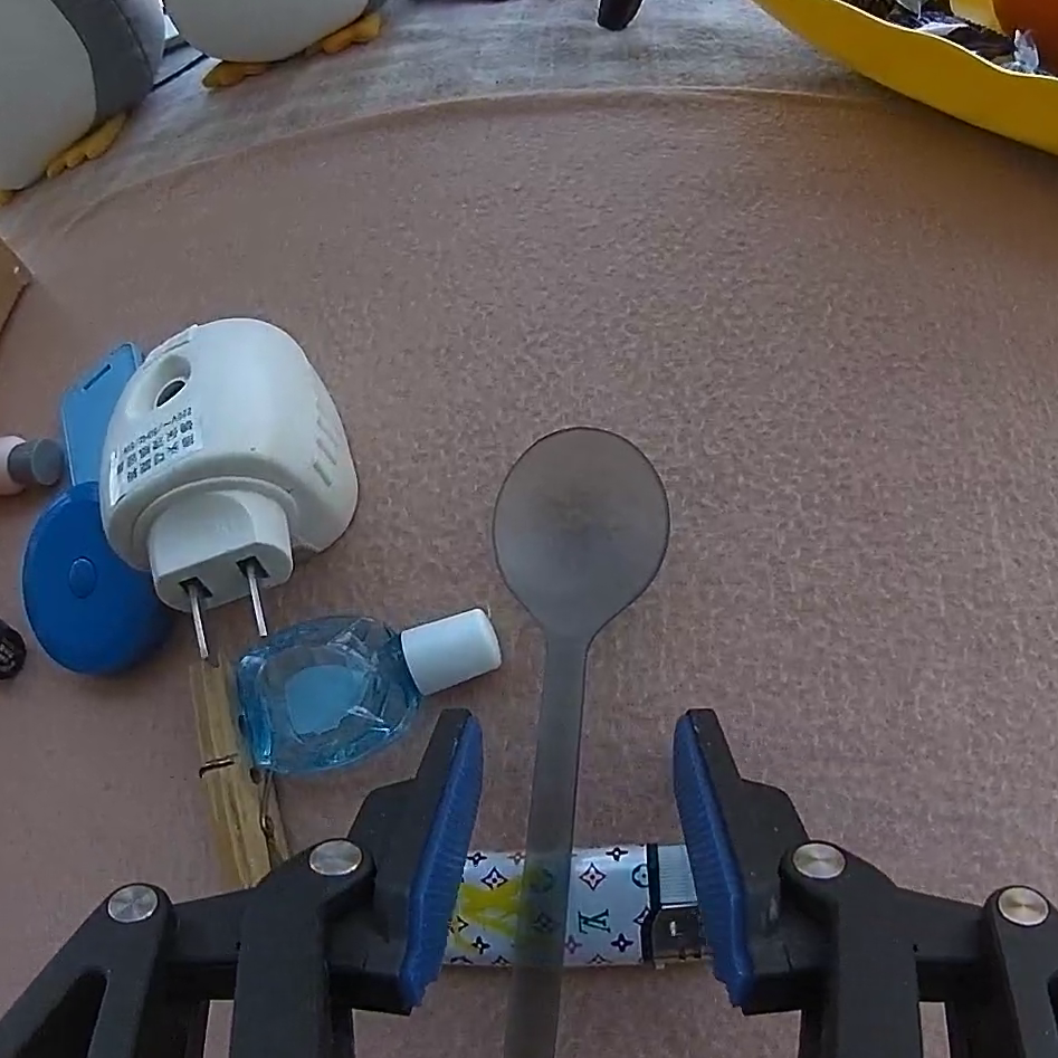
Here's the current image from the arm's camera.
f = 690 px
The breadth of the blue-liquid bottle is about 2.7 centimetres.
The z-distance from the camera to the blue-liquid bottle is 12.9 centimetres.
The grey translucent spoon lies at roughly 14.5 centimetres from the camera.
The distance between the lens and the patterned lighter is 11.1 centimetres.
